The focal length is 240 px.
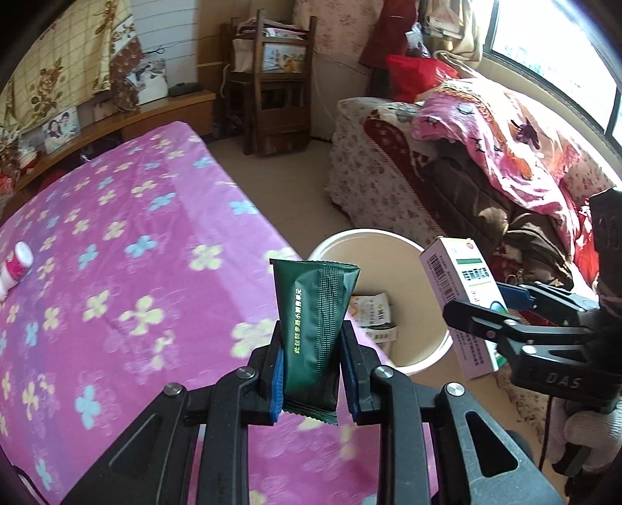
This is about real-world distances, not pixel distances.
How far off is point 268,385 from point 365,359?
1.52 inches

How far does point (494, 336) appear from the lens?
99mm

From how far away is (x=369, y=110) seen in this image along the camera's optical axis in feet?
2.022

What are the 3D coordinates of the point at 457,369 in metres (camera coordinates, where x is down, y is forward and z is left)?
(0.333, 0.615, -0.476)

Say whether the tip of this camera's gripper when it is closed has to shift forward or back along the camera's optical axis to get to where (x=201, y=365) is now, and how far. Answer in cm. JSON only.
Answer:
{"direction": "forward", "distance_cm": 4.1}

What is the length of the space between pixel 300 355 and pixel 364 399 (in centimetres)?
3.7

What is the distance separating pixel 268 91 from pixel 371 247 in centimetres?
122.1

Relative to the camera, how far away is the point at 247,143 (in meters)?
1.244

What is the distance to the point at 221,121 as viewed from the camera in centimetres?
133.9

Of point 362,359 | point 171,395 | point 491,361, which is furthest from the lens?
point 491,361

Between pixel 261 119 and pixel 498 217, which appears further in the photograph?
pixel 261 119

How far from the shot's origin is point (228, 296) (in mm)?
216

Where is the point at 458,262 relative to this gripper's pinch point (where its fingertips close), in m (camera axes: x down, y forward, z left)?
(-0.038, 0.013, -0.103)

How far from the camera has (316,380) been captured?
0.316 ft

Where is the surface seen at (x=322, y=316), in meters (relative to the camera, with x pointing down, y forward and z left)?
(0.022, 0.103, -0.005)

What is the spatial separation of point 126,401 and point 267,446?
0.127 m

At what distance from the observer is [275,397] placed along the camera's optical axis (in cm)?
7.2

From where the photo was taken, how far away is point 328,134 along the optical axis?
1433mm

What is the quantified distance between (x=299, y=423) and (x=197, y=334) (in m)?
0.114

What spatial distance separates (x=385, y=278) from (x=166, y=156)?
52.7cm

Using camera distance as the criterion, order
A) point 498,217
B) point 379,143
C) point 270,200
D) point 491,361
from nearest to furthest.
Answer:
point 491,361
point 498,217
point 379,143
point 270,200

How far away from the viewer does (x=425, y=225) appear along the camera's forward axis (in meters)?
0.625

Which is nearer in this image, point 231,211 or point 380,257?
point 231,211

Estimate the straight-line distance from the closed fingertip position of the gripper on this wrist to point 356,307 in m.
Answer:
0.398

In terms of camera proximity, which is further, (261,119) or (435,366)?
(261,119)

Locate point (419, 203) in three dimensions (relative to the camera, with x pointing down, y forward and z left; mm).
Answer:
(-178, 603, -304)

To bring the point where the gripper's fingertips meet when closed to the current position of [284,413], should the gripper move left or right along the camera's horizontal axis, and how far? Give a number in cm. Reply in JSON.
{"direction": "left", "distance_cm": 2.0}
